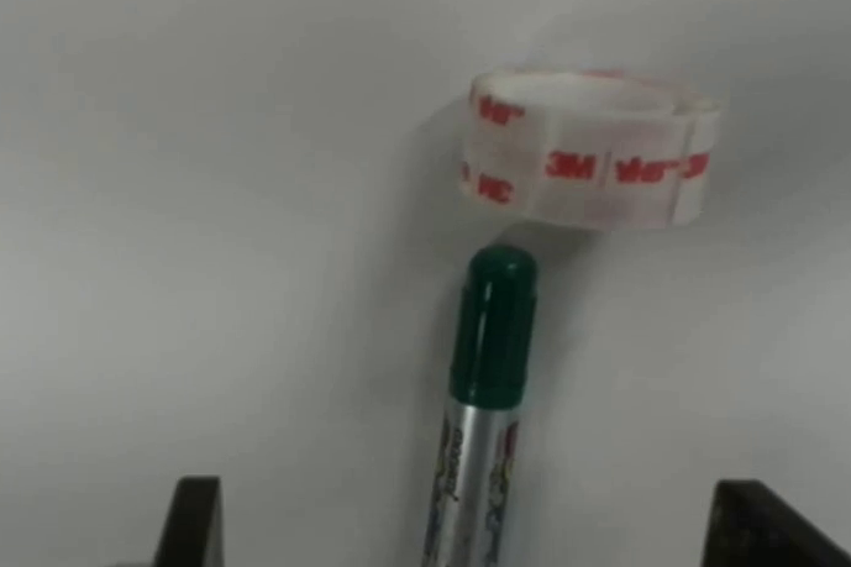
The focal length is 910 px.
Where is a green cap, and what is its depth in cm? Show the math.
Location: (500, 273)
Endpoints: (483, 408), (505, 245)
Apparent size = √((505 - 483)² + (408 - 245)²) = 164 px
Real size ≈ 3.6 cm
Depth = focal length · real size / apparent size = 910 · 3.6 / 164 = 20.0 cm
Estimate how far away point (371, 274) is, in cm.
21.4
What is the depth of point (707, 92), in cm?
18.7
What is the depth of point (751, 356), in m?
0.215
